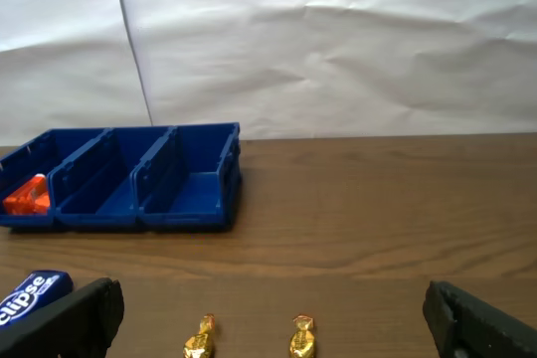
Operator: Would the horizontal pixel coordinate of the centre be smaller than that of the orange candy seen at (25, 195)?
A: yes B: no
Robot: B
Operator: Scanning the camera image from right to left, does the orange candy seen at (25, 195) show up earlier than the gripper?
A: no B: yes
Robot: A
